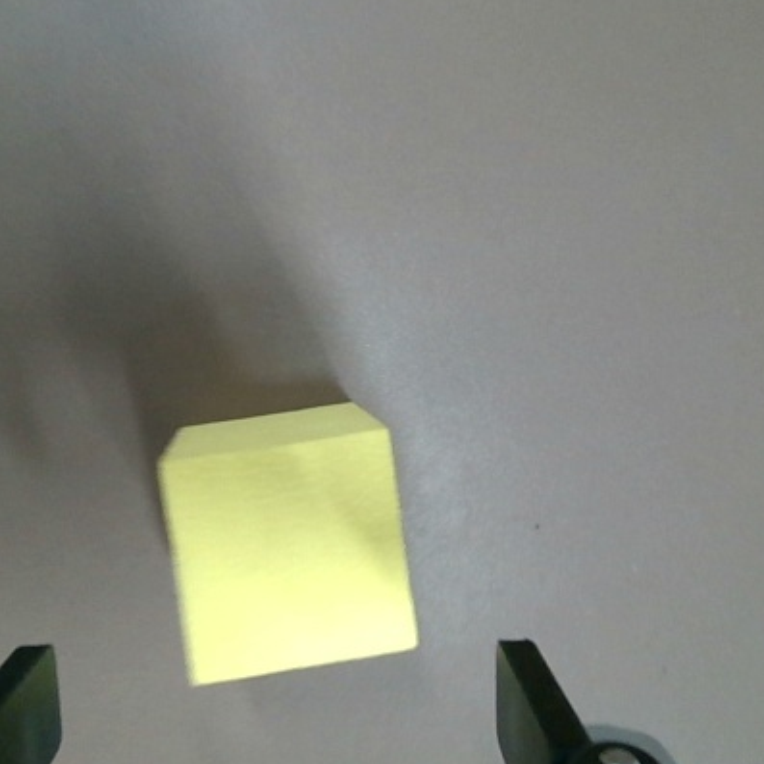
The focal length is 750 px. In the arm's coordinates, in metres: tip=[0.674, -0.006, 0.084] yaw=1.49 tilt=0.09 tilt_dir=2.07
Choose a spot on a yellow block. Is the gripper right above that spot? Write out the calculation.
Yellow block: pixel (285, 549)
Going straight down, the gripper lands at: (276, 604)
Offset right in the image ≈ 0.003 m
Offset up in the image ≈ 0.015 m
Image right, in the arm's axes = (cos(yaw), sin(yaw)) = (cos(1.49), sin(1.49)) = (0.081, 0.997)
Image up, in the arm's axes = (-sin(yaw), cos(yaw)) = (-0.997, 0.081)
Move = offset right × image right + offset up × image up = 0.003 × (0.081, 0.997) + 0.015 × (-0.997, 0.081) = (-0.015, 0.004) m
New position = tip + move = (0.674, -0.006) + (-0.015, 0.004) = (0.659, -0.002) m
Length of the move = √((-0.015)² + 0.004²) = 0.016 m
Lined up (within 0.02 m)? 0.016 < 0.02, so yes
